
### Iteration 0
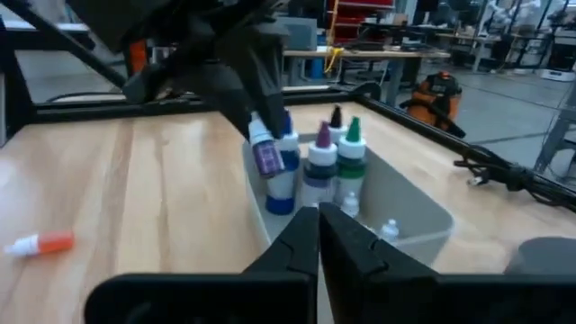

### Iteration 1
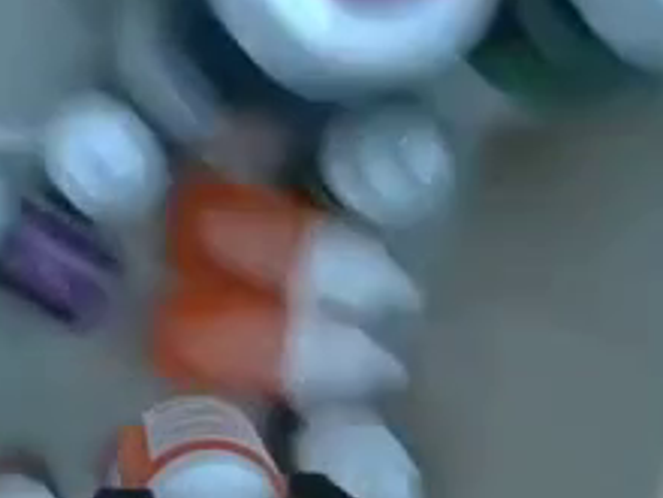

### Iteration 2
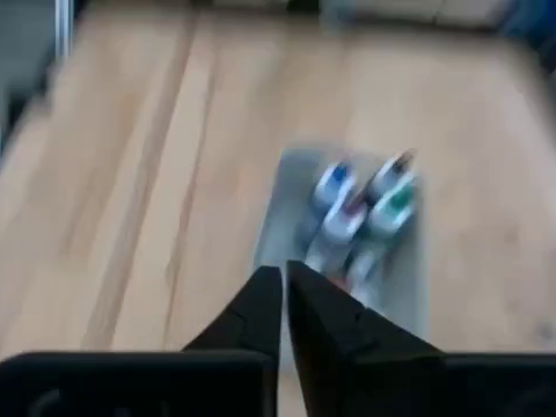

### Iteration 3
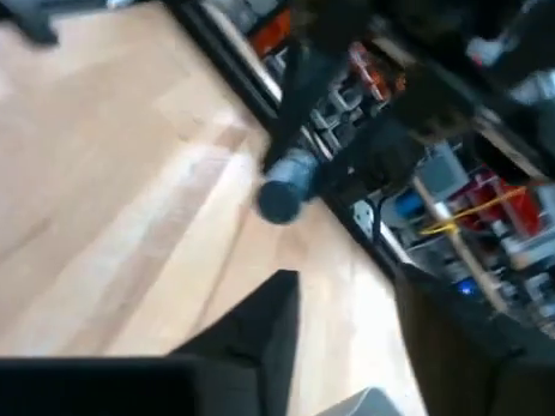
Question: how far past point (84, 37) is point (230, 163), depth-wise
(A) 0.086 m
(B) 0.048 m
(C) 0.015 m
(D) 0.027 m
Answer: (A)

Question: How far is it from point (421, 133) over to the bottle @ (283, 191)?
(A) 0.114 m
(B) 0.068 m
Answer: (B)

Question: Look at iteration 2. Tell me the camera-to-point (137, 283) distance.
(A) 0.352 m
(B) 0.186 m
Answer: (A)

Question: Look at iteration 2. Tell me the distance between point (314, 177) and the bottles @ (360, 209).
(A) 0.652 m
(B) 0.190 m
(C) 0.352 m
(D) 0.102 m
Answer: (D)

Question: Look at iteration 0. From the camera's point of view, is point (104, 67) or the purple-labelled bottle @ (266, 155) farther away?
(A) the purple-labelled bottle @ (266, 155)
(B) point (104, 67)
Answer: (B)

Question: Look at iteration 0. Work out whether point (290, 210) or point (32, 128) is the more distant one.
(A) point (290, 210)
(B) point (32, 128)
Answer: (B)

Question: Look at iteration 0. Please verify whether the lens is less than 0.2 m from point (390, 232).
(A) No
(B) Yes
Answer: (A)

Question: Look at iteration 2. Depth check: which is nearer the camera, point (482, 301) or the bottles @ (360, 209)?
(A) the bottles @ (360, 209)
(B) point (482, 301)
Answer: (A)

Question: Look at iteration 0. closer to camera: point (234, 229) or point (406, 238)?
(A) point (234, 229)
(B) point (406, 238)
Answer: (B)

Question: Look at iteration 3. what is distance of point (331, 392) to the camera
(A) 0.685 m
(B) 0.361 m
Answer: (B)

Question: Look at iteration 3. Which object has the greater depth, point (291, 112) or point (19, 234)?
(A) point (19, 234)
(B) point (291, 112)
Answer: (A)

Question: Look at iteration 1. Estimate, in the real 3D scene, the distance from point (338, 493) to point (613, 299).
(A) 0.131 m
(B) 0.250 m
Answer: (A)

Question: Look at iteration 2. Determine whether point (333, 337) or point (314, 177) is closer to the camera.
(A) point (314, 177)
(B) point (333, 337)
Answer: (B)

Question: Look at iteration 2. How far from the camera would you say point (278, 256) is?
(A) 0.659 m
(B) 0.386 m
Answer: (B)

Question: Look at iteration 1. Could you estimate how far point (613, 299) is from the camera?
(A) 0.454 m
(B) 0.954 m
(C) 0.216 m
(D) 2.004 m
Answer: (C)

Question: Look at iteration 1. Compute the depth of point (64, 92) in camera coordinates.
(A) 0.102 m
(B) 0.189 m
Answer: (B)

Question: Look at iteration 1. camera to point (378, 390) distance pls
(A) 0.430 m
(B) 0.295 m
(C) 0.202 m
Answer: (C)

